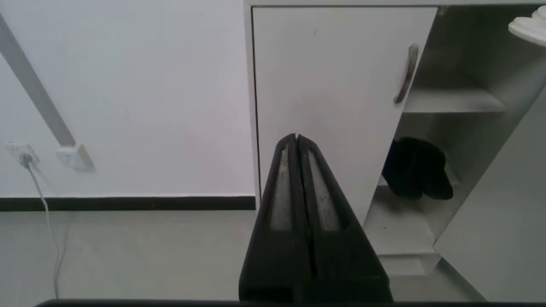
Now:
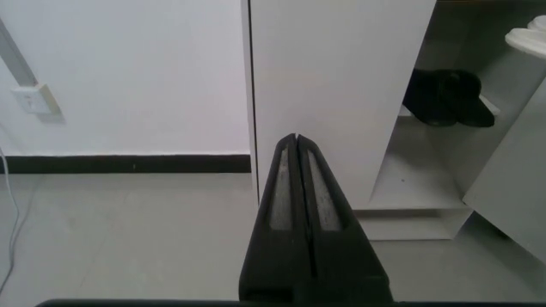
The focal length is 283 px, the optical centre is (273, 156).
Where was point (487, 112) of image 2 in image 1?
[448, 185]
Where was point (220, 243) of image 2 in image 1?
[231, 278]
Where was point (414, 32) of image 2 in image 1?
[383, 147]
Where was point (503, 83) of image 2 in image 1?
[463, 161]
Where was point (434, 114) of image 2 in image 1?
[405, 189]
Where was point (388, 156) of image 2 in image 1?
[374, 201]
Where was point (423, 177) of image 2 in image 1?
[402, 224]
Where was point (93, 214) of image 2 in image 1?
[121, 250]
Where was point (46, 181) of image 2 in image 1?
[77, 217]
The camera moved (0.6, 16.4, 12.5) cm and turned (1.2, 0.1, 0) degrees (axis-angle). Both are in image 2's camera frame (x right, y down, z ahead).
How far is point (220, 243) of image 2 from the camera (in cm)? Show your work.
In image 1: (231, 278)
Lens distortion: small
Corrected for the turn = (231, 278) rotated by (-1.2, -0.1, 0) degrees = (230, 285)
Shift in y = 285 - 243 = 42 px
Pixels from centre = 285 - 156 = 129 px
Depth = (focal length * move down - pixels from centre * move ahead) / shift = (283 * 16.4 - 129 * 12.5) / 42 = (4641.2 - 1612.5) / 42 = 3028.7 / 42 = 72.1 cm
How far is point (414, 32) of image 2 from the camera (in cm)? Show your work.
In image 1: (383, 147)
Lens distortion: small
Corrected for the turn = (383, 147) rotated by (-1.2, -0.1, 0) degrees = (382, 153)
Shift in y = 153 - 32 = 121 px
Pixels from centre = 153 - 156 = -3 px
Depth = (focal length * move down - pixels from centre * move ahead) / shift = (283 * 16.4 - (-3) * 12.5) / 121 = (4641.2 - (-37.5)) / 121 = 4678.7 / 121 = 38.7 cm
